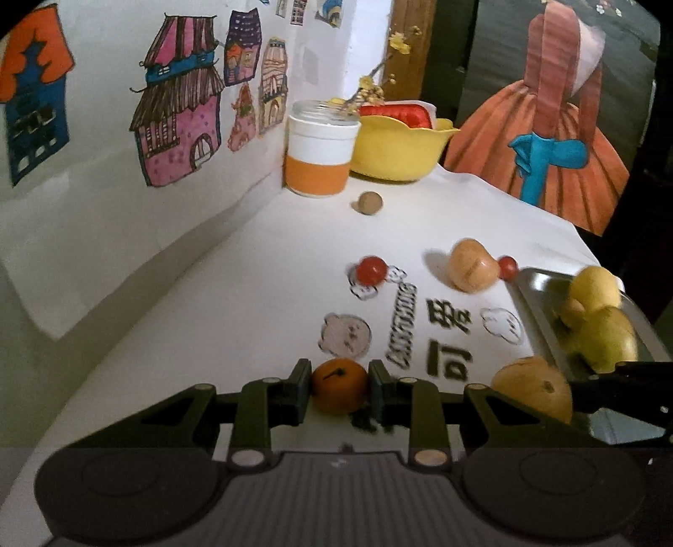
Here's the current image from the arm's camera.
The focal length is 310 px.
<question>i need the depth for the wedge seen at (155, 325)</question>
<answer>Not in the image</answer>
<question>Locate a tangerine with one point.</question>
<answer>(340, 391)</answer>
